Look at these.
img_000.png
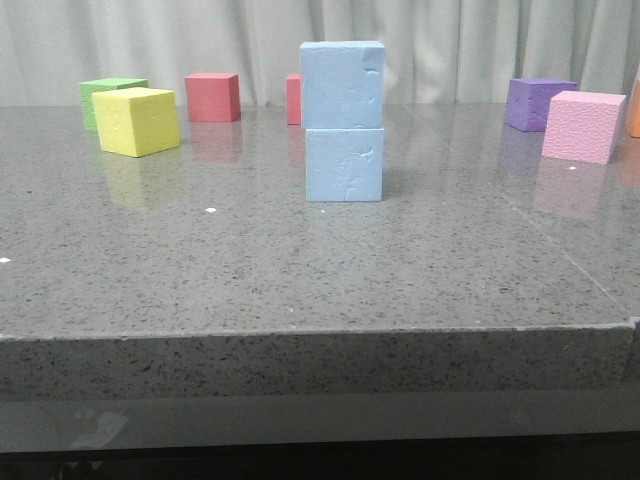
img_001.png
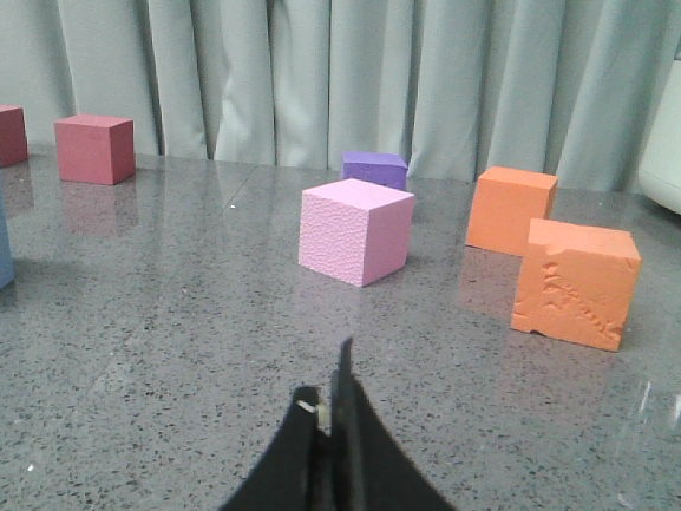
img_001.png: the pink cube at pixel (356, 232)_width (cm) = 8.6
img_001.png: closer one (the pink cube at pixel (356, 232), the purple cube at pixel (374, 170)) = pink cube
